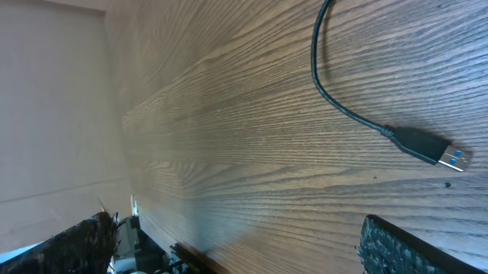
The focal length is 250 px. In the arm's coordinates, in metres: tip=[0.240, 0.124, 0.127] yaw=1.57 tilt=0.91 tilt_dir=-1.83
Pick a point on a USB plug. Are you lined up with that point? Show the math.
USB plug: pixel (428, 147)
Where the gripper would land, going straight down: (391, 158)
Offset right in the image ≈ 0.023 m
Offset up in the image ≈ 0.014 m
Image right, in the arm's axes = (cos(yaw), sin(yaw)) = (cos(1.57), sin(1.57)) = (0.001, 1.000)
Image up, in the arm's axes = (-sin(yaw), cos(yaw)) = (-1.000, 0.001)
Move = offset right × image right + offset up × image up = 0.023 × (0.001, 1.000) + 0.014 × (-1.000, 0.001) = (-0.014, 0.023) m
Goal = tip + move = (0.240, 0.124) + (-0.014, 0.023) = (0.226, 0.147) m
Distance to move = √((-0.014)² + 0.023²) = 0.027 m
Lined up (within 0.02 m)? 0.027 ≥ 0.02, so no
